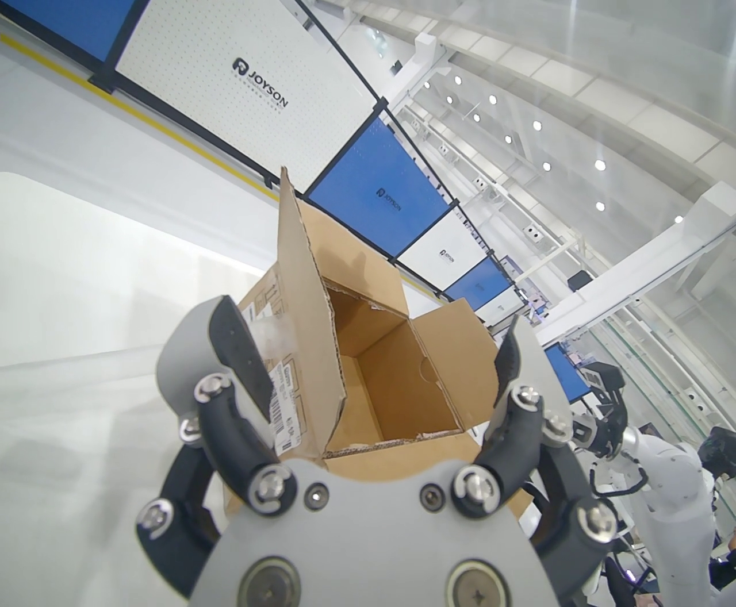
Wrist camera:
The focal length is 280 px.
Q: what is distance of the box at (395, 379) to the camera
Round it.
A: approximately 0.5 m
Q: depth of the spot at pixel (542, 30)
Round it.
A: approximately 4.0 m
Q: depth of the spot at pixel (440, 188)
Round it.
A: approximately 3.0 m
